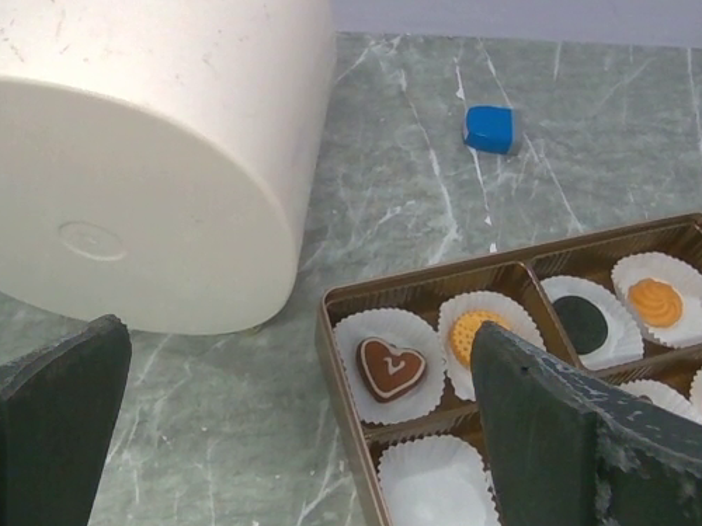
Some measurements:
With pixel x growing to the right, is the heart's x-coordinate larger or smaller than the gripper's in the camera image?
larger
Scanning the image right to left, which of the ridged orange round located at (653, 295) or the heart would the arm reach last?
the heart
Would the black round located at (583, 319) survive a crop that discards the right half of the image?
no
